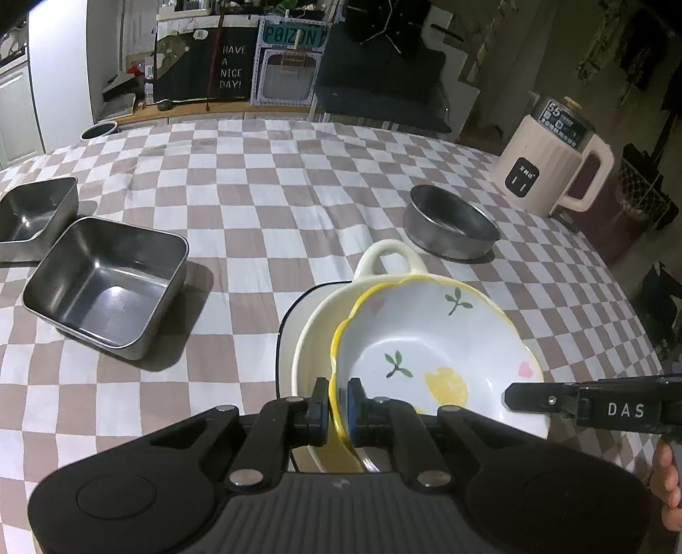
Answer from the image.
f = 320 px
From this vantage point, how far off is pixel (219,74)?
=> approximately 53.2 inches
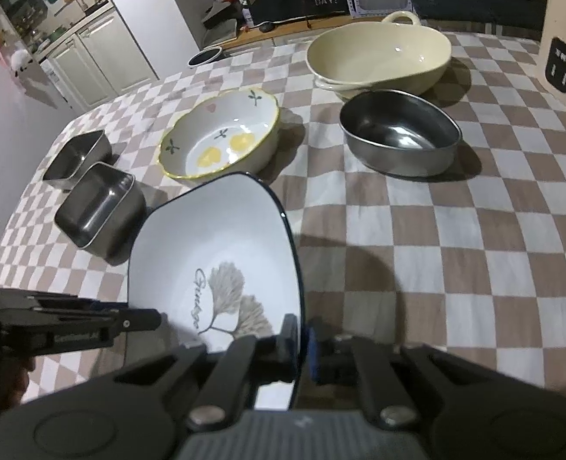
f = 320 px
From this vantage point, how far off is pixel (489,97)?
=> approximately 11.9 inches
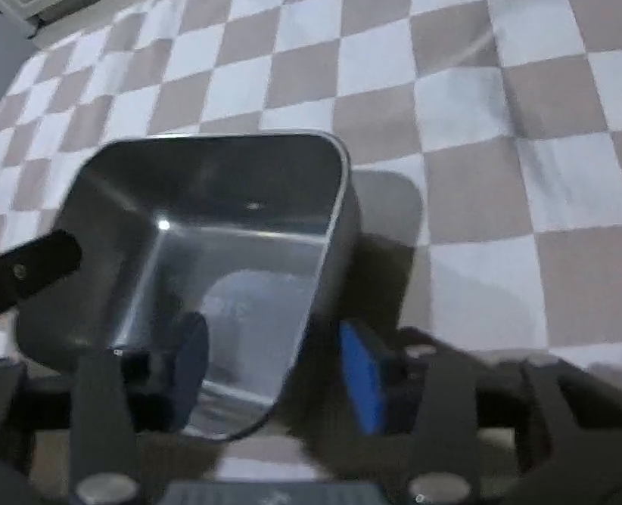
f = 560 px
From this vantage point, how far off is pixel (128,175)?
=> approximately 9.9 inches
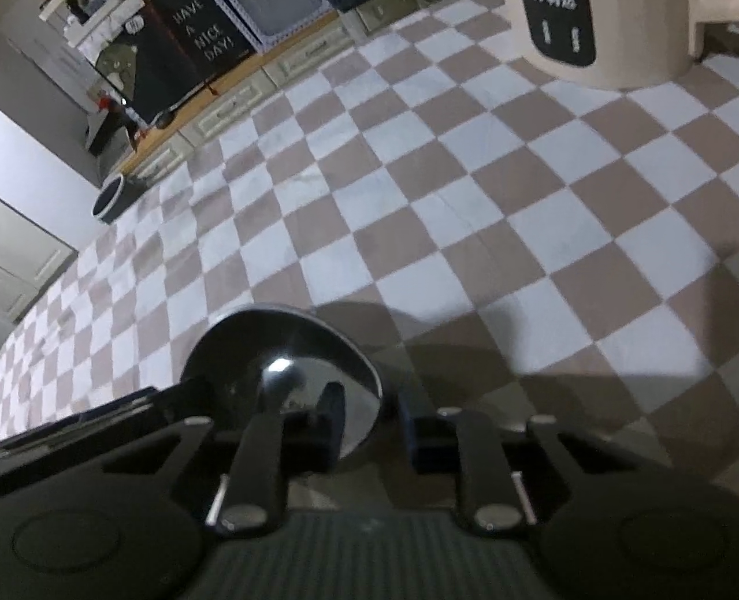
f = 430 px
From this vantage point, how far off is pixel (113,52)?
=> approximately 52.7 inches
